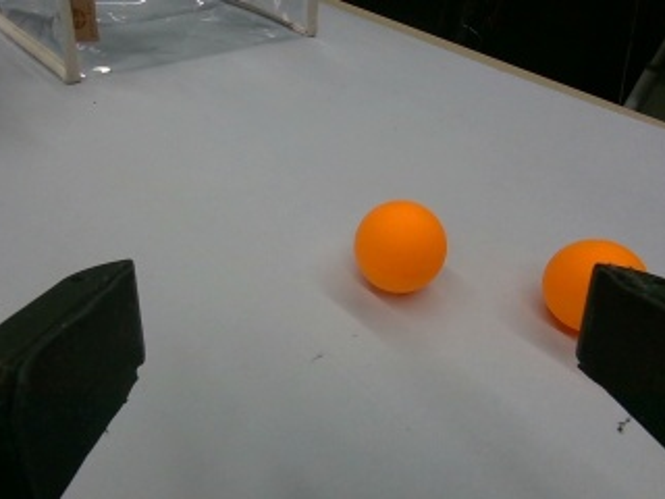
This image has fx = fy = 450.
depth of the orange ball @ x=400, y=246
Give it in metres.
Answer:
around 0.183 metres
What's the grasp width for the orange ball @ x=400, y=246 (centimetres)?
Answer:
around 3.8 centimetres
